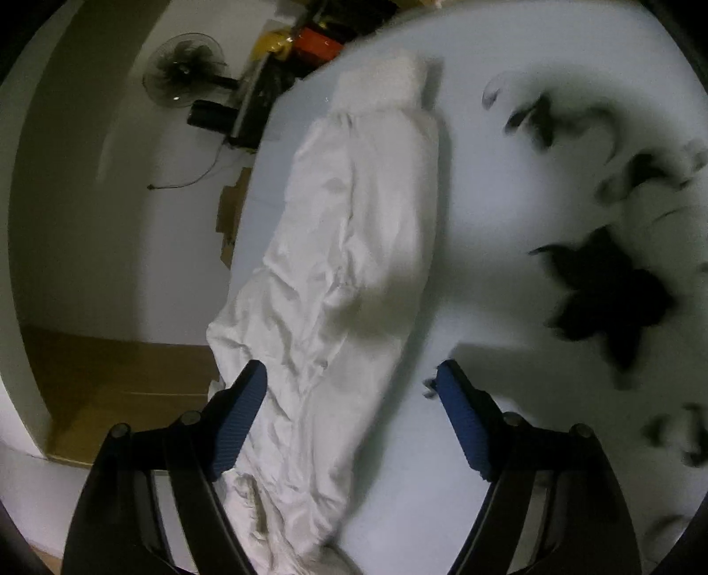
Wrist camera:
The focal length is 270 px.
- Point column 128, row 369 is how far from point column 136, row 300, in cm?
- about 50 centimetres
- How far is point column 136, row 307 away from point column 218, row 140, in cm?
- about 129 centimetres
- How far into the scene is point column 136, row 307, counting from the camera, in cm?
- about 151 centimetres
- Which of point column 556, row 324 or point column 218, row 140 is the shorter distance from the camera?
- point column 556, row 324
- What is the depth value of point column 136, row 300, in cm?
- about 150 centimetres
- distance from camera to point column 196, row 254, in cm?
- about 163 centimetres
